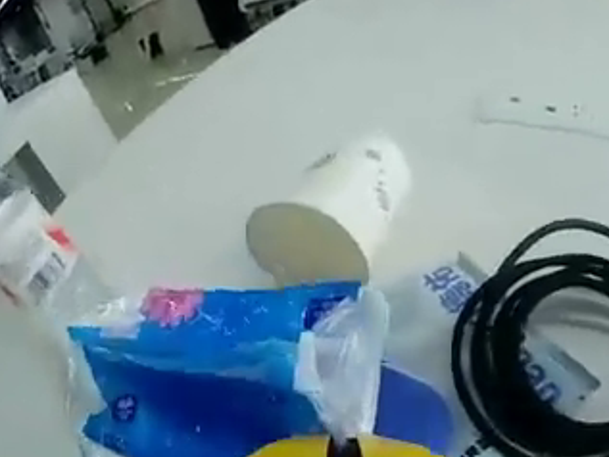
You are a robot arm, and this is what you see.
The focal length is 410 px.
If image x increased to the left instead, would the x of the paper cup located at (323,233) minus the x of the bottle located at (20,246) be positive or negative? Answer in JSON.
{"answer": "negative"}
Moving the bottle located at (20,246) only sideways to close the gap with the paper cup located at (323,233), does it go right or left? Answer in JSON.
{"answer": "right"}
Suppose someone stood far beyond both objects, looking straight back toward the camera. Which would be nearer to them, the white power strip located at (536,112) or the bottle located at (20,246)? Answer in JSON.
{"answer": "the white power strip"}
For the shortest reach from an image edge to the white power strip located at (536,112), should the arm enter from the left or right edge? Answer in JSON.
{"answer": "right"}
